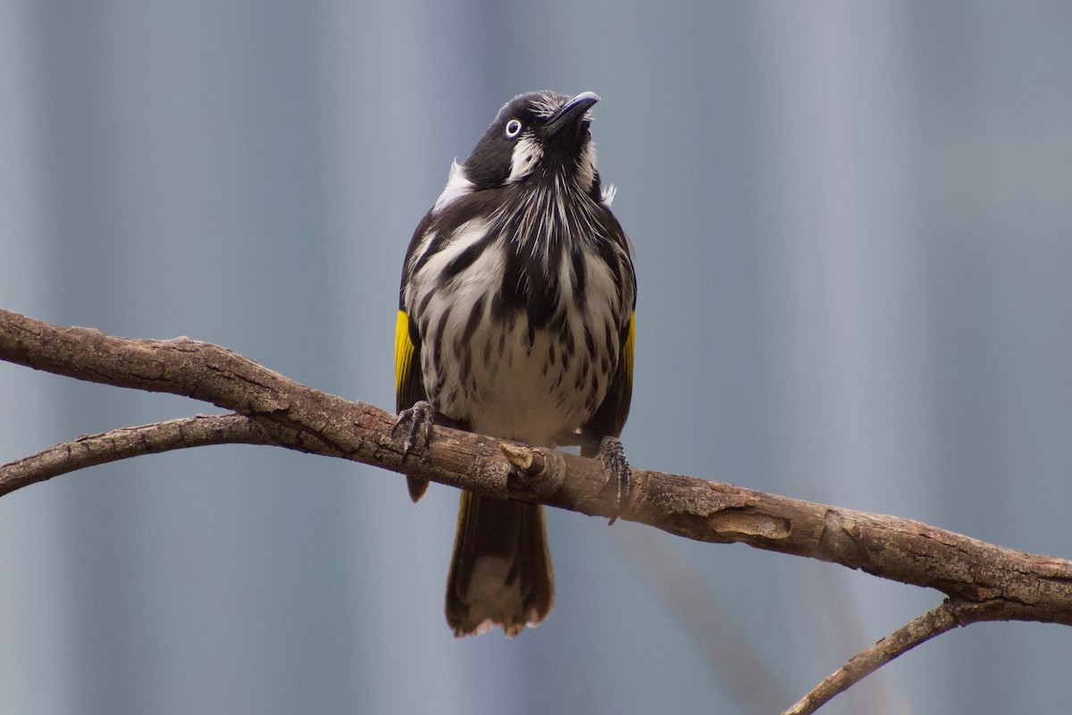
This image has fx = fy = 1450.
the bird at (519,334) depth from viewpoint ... 16in
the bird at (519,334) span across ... 3in
